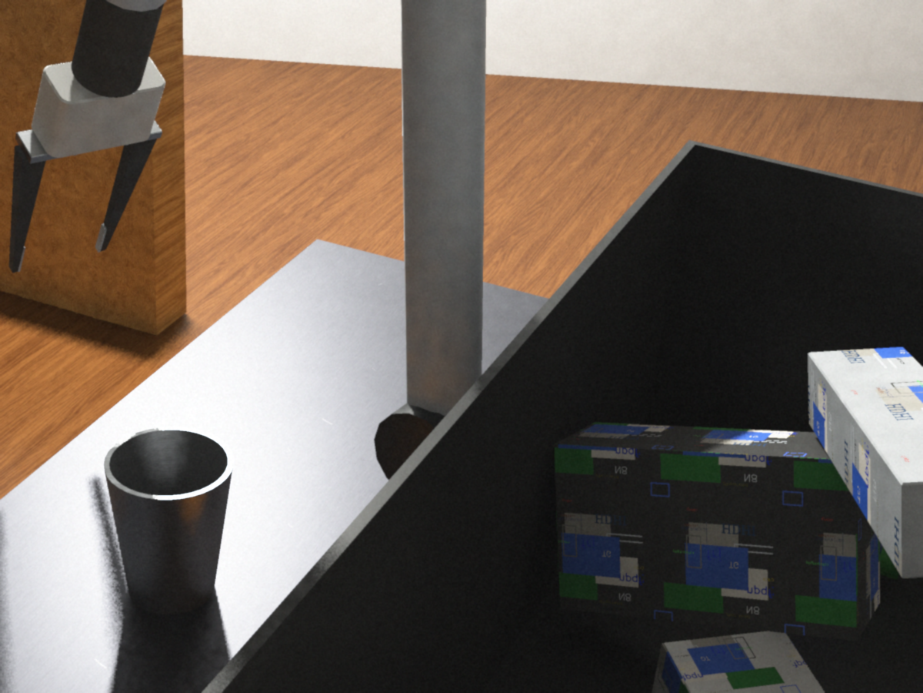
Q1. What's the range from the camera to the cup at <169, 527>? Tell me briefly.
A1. The cup at <169, 527> sits about 76.0 centimetres away.

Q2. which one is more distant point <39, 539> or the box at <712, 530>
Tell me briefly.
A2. The farther one is point <39, 539>.

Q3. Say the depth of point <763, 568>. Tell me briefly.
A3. Around 71.4 centimetres.

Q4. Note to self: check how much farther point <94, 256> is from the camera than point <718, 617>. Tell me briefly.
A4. Roughly 164.2 centimetres farther from the camera.

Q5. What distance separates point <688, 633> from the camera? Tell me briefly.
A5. About 81.9 centimetres from the camera.

